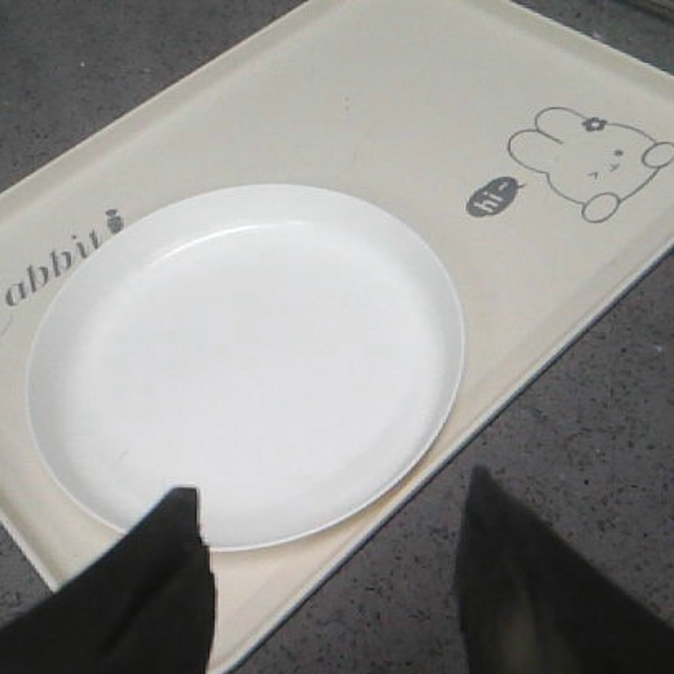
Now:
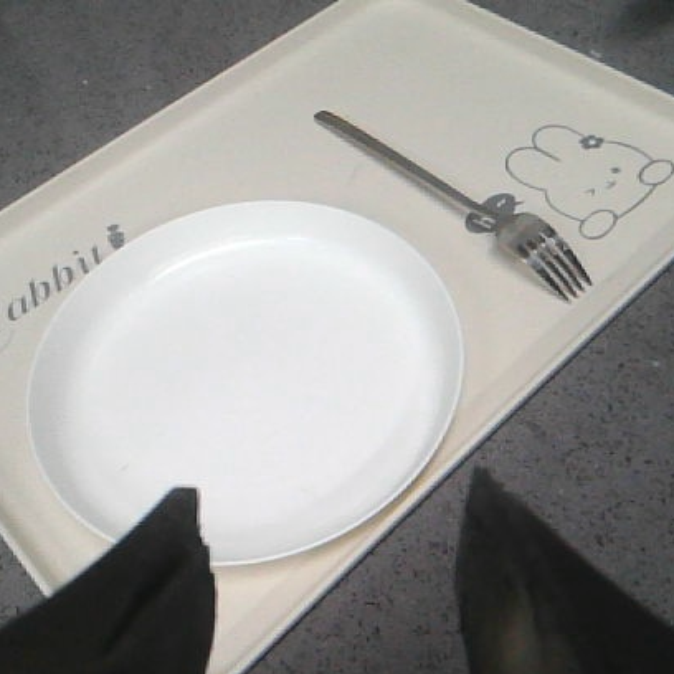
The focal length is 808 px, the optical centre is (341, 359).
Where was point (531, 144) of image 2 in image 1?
[533, 127]
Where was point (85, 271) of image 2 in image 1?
[83, 256]
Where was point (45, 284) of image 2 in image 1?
[43, 269]
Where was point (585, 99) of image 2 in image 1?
[588, 81]
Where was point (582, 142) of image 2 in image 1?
[585, 125]
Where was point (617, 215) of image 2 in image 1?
[619, 198]
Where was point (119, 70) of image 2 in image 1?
[117, 52]
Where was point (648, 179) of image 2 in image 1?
[651, 162]
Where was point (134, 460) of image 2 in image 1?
[134, 446]
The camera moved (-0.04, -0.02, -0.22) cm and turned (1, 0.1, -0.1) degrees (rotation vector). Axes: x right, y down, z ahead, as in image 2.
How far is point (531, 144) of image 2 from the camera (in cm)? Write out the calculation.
In image 1: (533, 127)
Lens distortion: small
Without the rotation = (533, 127) rotated by (-1, -0.1, 0.1) degrees = (531, 143)
Parallax in y = 143 - 144 = -1 px, too small to triangulate
Depth by eye ≈ 42.8 cm
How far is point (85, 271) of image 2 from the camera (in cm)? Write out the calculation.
In image 1: (83, 256)
Lens distortion: small
Without the rotation = (83, 256) rotated by (-1, -0.1, 0.1) degrees = (82, 270)
Parallax in x = 82 - 85 = -3 px, too small to triangulate
Depth by eye ≈ 40.8 cm
